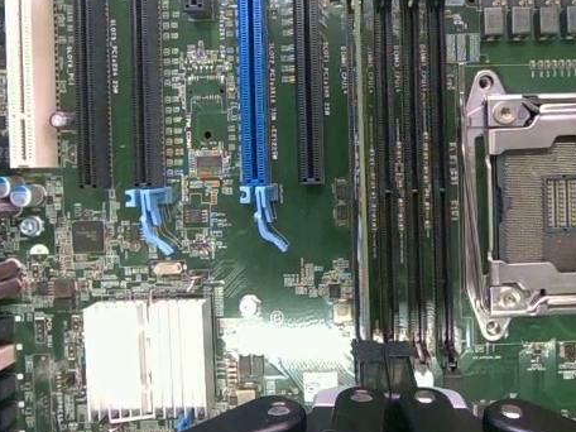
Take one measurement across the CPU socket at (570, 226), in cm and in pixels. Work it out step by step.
True size ≈ 8.3 cm
Endpoints: (565, 94), (574, 312)
Size in pixels = √((574 − 565)² + (312 − 94)²) = 218 px
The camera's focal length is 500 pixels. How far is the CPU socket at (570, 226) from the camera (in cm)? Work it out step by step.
Distance from the camera = focal length × true size / size in pixels = 500 × 8.3 / 218 = 19.0 cm
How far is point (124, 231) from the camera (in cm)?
19.0
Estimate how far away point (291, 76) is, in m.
0.191
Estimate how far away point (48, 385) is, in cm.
19.0
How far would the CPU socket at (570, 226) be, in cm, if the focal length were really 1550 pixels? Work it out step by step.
Distance from the camera = focal length × true size / size in pixels = 1550 × 8.3 / 218 = 59.0 cm
